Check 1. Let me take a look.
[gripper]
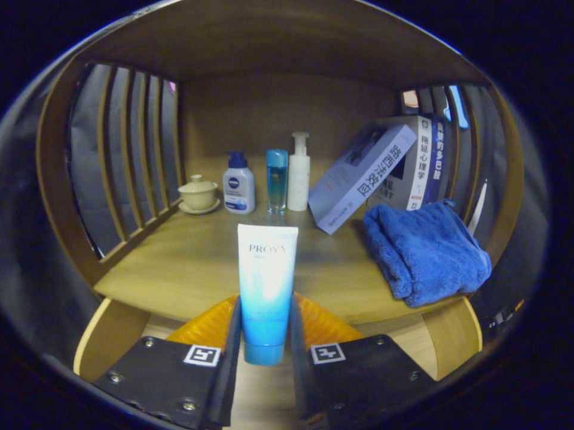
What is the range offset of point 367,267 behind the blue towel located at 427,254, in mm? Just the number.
68
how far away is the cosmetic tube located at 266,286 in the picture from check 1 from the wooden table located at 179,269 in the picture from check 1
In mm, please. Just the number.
160
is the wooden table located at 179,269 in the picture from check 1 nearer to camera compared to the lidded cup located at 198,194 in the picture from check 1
Yep.
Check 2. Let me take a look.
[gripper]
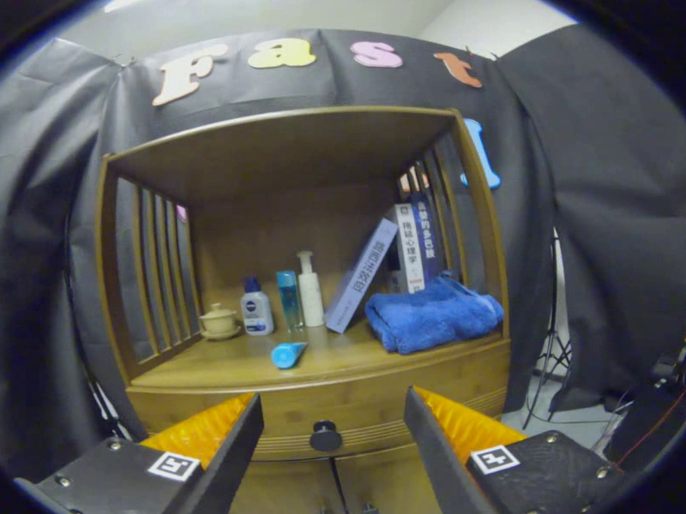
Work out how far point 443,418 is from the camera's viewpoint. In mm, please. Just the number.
101
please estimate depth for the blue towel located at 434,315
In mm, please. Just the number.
343
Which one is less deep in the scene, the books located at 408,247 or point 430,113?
point 430,113
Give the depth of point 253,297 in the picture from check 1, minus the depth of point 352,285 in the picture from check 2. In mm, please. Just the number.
-397
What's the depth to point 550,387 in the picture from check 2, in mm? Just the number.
1118
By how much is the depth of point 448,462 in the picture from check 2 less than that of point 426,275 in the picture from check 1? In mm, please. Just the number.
93
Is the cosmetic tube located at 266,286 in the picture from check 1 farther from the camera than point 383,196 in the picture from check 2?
Nope.
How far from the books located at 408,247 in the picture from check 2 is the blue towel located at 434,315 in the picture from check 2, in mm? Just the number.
220
